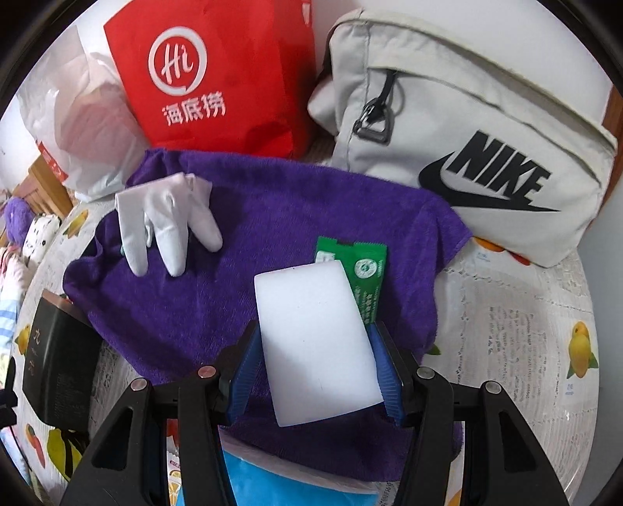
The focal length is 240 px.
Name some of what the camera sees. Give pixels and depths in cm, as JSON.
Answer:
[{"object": "white glove", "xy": [168, 229], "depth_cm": 15.6}, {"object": "purple towel", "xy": [272, 241], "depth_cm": 20.0}, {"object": "beige pouch", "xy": [479, 132], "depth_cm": 12.7}, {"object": "green packet", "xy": [365, 272], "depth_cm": 17.7}]

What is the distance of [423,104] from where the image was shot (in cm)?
13.7

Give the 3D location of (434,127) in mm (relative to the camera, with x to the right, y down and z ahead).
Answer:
(88, -102, 141)

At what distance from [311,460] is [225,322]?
4.38 inches

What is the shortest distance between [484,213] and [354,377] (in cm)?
17.0

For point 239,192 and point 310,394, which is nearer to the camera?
point 310,394

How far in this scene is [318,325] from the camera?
112 mm

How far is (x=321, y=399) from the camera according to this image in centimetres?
9.5

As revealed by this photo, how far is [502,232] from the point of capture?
170mm

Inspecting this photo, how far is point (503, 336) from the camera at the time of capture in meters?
0.145

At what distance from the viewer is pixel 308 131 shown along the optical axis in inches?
10.06

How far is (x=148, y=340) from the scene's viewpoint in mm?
154

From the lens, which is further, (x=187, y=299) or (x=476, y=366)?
(x=187, y=299)

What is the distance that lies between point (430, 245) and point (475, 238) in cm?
8.6

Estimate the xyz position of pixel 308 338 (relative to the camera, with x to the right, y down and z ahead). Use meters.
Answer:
(-0.004, 0.035, 0.110)

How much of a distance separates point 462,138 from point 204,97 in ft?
0.805

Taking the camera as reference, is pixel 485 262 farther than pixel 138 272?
Yes

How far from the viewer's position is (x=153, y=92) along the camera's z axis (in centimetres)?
17.8
